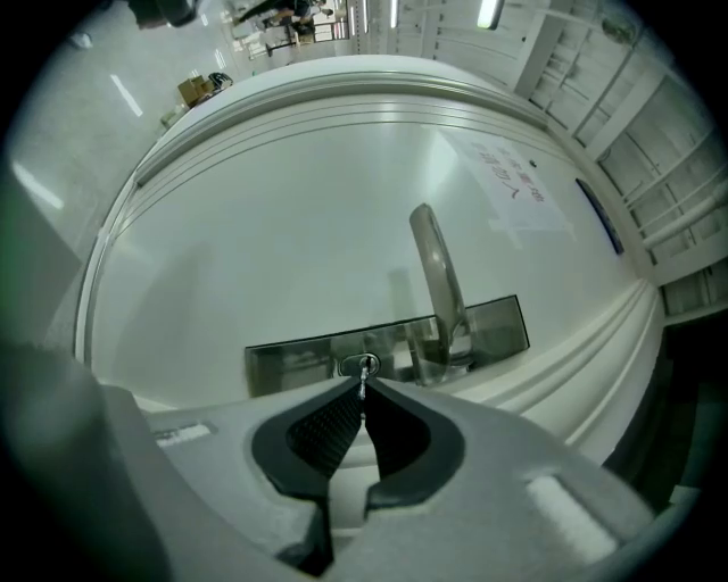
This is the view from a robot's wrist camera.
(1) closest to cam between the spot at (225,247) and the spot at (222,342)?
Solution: spot at (222,342)
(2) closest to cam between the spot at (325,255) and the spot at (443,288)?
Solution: spot at (443,288)
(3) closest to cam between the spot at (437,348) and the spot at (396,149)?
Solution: spot at (437,348)
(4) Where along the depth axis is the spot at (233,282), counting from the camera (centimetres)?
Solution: 19.1
